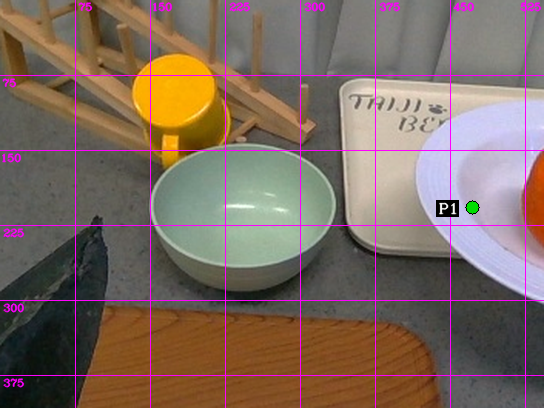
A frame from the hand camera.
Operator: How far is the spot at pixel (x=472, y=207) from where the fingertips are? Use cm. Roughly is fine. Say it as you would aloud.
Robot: thirty-four centimetres
